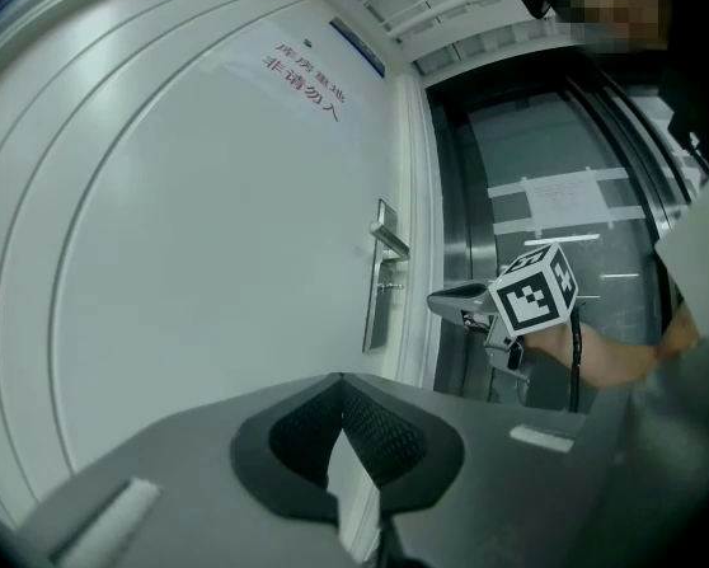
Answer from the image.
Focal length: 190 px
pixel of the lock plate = (380, 296)
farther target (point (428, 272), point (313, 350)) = point (428, 272)
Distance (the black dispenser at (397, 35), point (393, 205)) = not in frame
